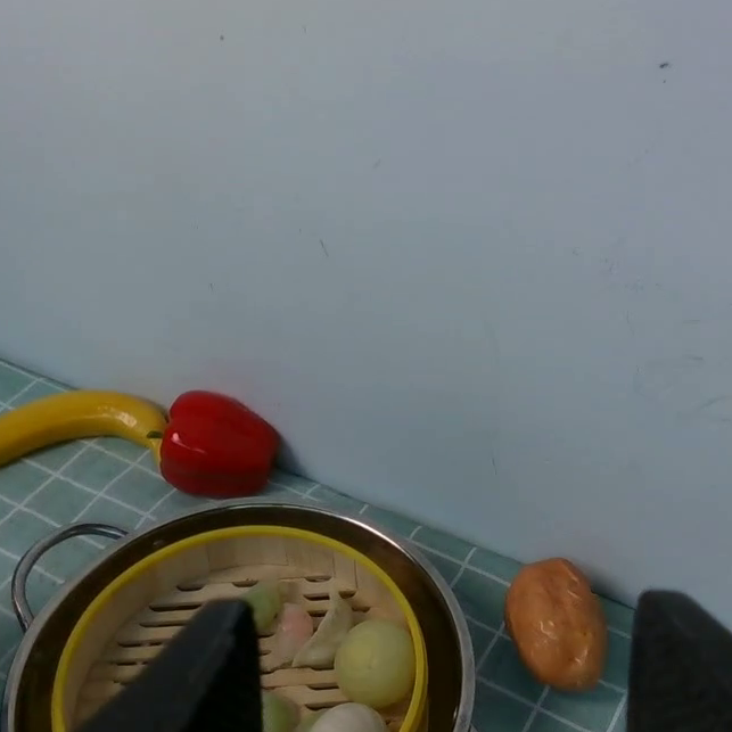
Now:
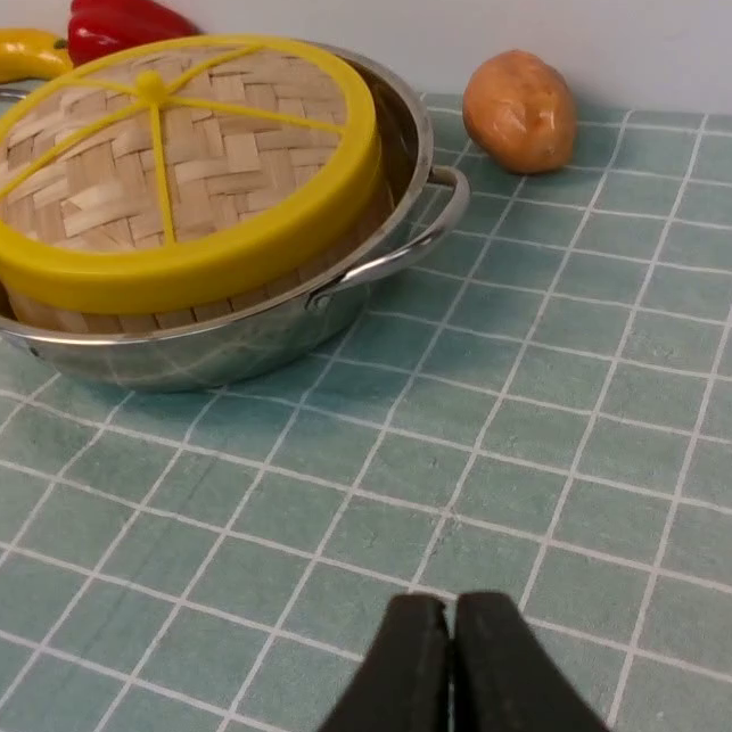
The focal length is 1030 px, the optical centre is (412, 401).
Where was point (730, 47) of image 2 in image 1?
out of view
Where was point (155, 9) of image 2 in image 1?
[249, 420]
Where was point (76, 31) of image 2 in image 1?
[172, 435]
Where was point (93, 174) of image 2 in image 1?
hidden
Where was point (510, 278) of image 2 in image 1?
out of view
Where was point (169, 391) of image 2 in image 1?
out of view
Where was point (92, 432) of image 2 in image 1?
out of view
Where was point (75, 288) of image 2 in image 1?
out of view
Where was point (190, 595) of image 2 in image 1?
out of view
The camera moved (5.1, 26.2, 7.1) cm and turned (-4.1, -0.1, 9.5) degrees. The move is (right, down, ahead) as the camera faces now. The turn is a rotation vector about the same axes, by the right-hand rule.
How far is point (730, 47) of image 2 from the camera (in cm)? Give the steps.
Match in image 1: out of view, so can't triangulate
Depth ≈ 61.8 cm
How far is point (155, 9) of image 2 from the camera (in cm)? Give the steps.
Match in image 1: (249, 420)
Lens distortion: small
Corrected for the turn = (249, 420) rotated by (4.1, 0.1, -9.5) degrees = (250, 373)
Shift in y = 373 - 9 = 364 px
Pixels from centre = 373 - 401 = -28 px
Depth = (focal length * move down - pixels from centre * move ahead) / shift = (1030 * 26.2 - (-28) * 7.1) / 364 = (26986 - (-198.8)) / 364 = 27184.8 / 364 = 74.7 cm
